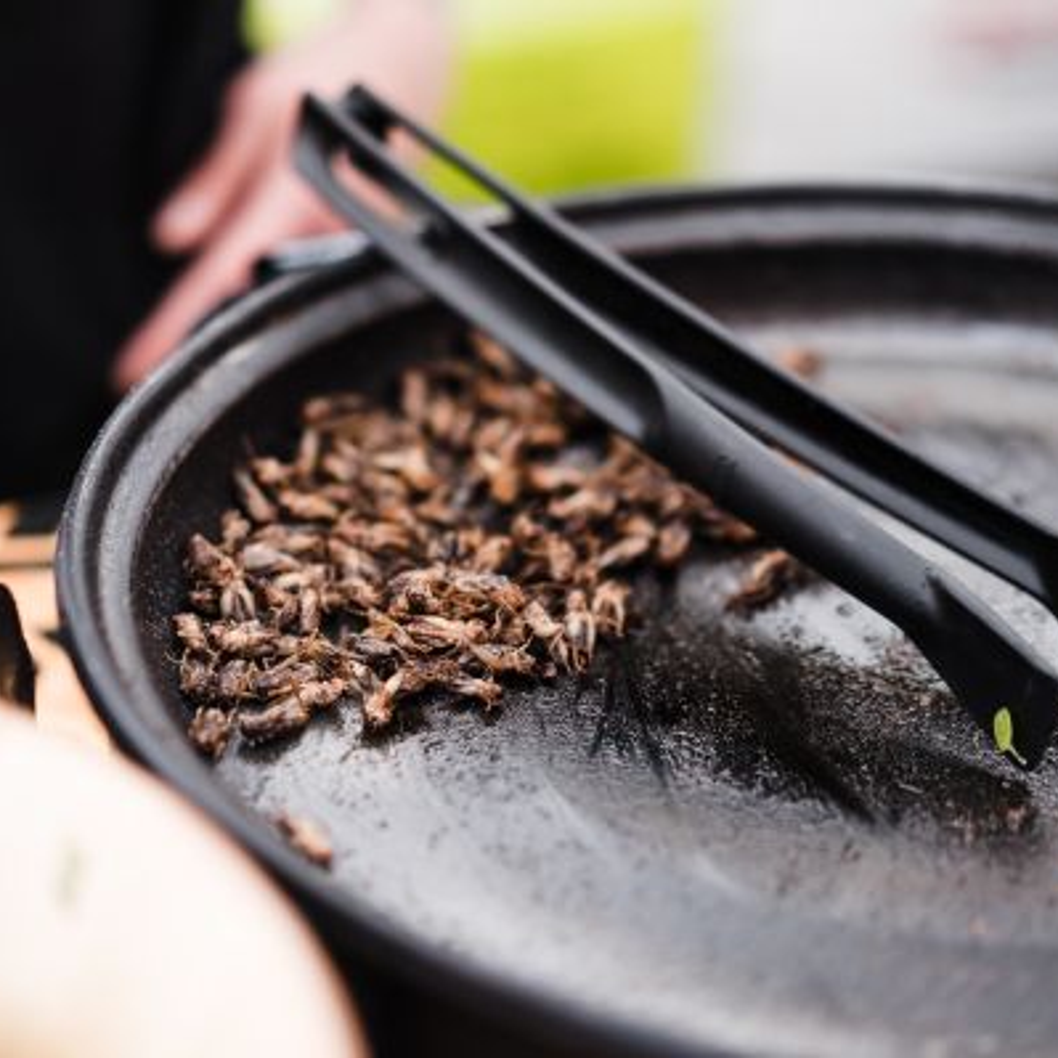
- line length the black tongs at (741, 430) to the tongs handle at (677, 420): 0.6 inches
- the tongs handle at (677, 420) depth from viewpoint: 22.8 inches
- depth of the black tongs: 22.7 inches
- pixel (54, 820) camera range: 18.5 inches
- line length pixel (478, 873) to pixel (828, 271): 11.2 inches
- pixel (828, 271) compared to pixel (478, 873), nearer: pixel (478, 873)
- camera-to-pixel (863, 664) distance: 23.3 inches
- Euclidean pixel (863, 664)–pixel (54, 820): 8.6 inches
